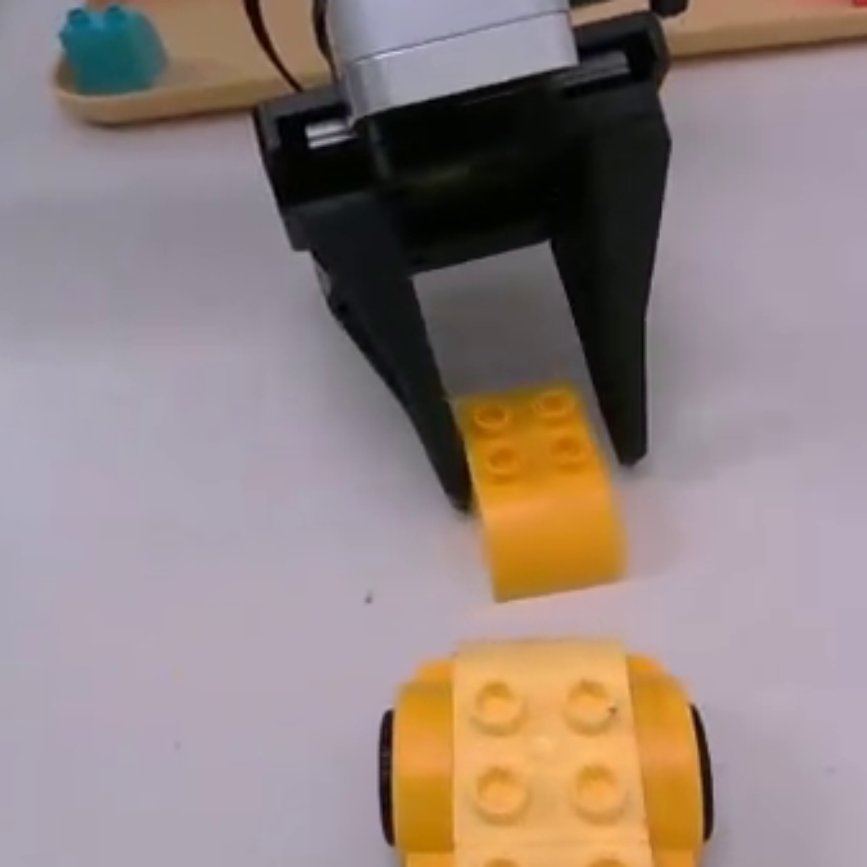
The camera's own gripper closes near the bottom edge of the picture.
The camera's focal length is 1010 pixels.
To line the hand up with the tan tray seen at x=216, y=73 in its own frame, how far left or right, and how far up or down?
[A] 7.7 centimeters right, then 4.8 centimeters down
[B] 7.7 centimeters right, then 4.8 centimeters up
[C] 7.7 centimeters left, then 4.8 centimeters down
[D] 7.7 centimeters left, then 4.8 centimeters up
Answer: D
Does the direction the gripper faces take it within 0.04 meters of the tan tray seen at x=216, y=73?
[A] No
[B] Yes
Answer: A
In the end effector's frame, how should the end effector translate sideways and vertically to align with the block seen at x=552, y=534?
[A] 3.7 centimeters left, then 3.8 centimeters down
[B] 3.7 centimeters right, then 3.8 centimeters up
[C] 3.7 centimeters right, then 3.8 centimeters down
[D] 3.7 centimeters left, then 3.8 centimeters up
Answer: C
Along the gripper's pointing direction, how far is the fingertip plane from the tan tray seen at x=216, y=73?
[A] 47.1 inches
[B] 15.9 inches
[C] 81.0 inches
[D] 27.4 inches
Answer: B
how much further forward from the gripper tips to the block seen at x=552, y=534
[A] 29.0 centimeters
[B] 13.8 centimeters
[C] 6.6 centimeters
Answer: B
